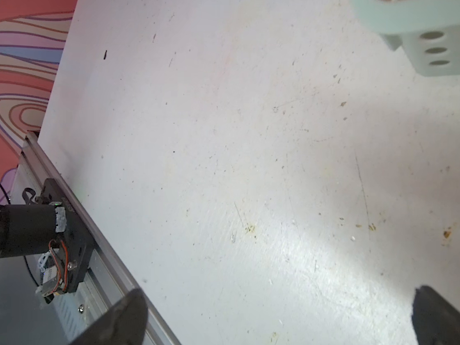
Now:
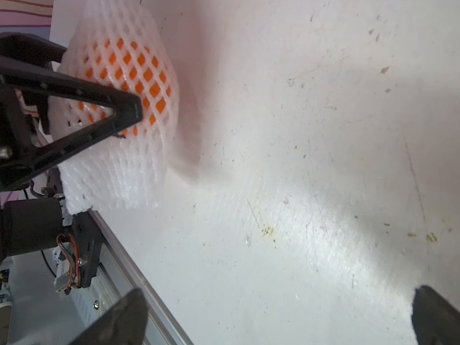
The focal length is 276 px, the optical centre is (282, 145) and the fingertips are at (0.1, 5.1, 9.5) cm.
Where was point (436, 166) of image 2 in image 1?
[376, 174]
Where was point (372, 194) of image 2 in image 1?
[332, 196]
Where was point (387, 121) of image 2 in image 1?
[344, 141]
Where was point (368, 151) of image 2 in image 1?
[330, 163]
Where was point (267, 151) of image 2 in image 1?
[253, 163]
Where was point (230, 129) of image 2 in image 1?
[224, 145]
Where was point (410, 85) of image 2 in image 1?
[360, 115]
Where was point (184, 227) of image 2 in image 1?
[176, 229]
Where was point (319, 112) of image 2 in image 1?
[295, 133]
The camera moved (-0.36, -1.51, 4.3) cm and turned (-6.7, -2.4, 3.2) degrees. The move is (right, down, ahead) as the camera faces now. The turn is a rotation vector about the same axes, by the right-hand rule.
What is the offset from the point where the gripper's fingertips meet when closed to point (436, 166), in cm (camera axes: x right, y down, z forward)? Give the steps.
Same point in image 1: (376, 174)
Lens distortion: small
With the camera's turn undone = (376, 174) rotated by (6.7, 2.4, -3.2) degrees = (389, 136)
Parallax in x = 389 - 436 = -47 px
Pixels from centre = 389 - 282 = 107 px
Depth = (focal length * move right - pixels from centre * move ahead) / parallax = (276 * (-0.36) - 107 * 4.3) / (-47) = (-99.36 - 460.1) / (-47) = -559.46 / (-47) = 11.9 cm
Right of the camera = (x - centre x) * depth / focal length = (436 - 282) * 11.9 / 276 = 6.6 cm
Down from the camera = (y - centre y) * depth / focal length = (166 - 145) * 11.9 / 276 = 0.9 cm
Offset = (right, down, depth) - fingertips = (6.6, 0.9, 11.9) - (0.1, 5.1, 9.5) = (6.5, -4.2, 2.4) cm
Between the fingers? no
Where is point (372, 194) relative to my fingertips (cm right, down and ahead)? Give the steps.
Same point in image 1: (332, 196)
Lens distortion: small
With the camera's turn undone = (332, 196) rotated by (6.7, 2.4, -3.2) degrees = (345, 160)
Parallax in y = 160 - 194 = -34 px
Pixels from centre = 160 - 145 = 15 px
Depth = (focal length * move down - pixels from centre * move ahead) / parallax = (276 * (-1.51) - 15 * 4.3) / (-34) = (-416.76 - 64.5) / (-34) = -481.26 / (-34) = 14.2 cm
Right of the camera = (x - centre x) * depth / focal length = (372 - 282) * 14.2 / 276 = 4.6 cm
Down from the camera = (y - centre y) * depth / focal length = (194 - 145) * 14.2 / 276 = 2.5 cm
Offset = (right, down, depth) - fingertips = (4.6, 2.5, 14.2) - (0.1, 5.1, 9.5) = (4.5, -2.6, 4.7) cm
Between the fingers? no
